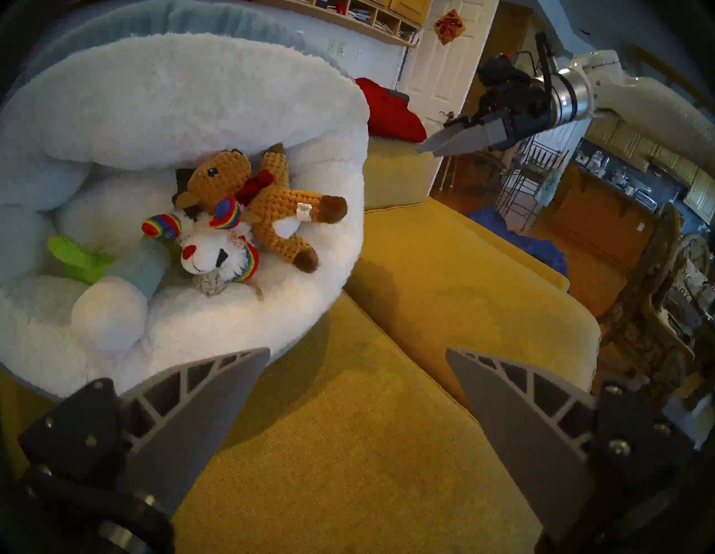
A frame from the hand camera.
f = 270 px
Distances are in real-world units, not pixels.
how far is it pixel (184,518) to pixel (242,370)
The distance is about 22.9 cm.
how far is it pixel (517,92) to pixel (483,451)
The distance is about 44.3 cm.
how far is it pixel (474,155) to pixel (471,502)
The distance is about 371.1 cm.
600 cm — is pixel (474,155) closer than that to the camera?
yep
